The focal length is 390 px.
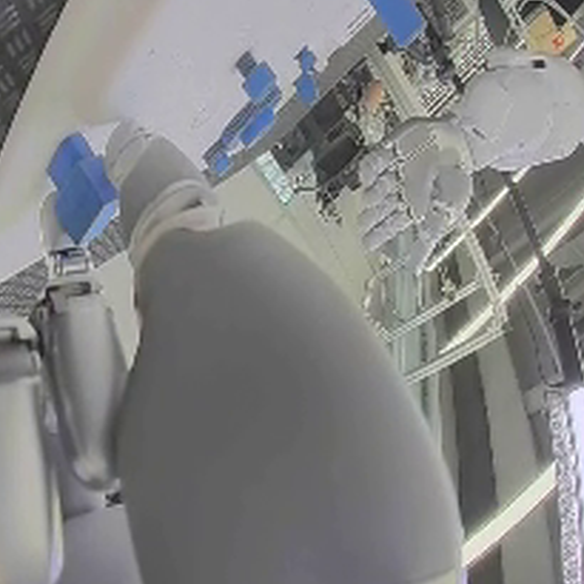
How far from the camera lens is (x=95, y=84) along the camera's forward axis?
9.7cm

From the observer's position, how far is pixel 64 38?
0.250 ft

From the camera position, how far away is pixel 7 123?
0.285 ft

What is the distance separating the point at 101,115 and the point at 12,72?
40mm

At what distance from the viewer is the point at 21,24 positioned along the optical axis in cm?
6.4

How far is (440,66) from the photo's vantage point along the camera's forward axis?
867 mm

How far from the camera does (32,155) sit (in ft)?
0.325

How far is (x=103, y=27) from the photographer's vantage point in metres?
0.081

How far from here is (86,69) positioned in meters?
0.090

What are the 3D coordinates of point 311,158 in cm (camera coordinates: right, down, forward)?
(13.2, -61.6, 222.5)

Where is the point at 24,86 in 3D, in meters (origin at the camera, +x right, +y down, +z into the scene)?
(-0.071, -0.047, 0.082)

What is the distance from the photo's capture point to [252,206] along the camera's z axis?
4.987ft

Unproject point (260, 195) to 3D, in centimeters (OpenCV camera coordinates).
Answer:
(-12.1, -31.3, 154.6)
